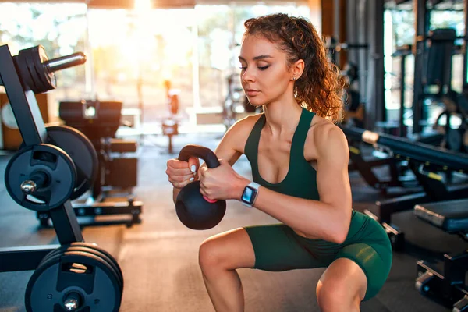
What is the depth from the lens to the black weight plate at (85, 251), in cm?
152.1
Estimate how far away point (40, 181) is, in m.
1.486
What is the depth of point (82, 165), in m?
2.012
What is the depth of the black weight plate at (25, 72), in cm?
150.6
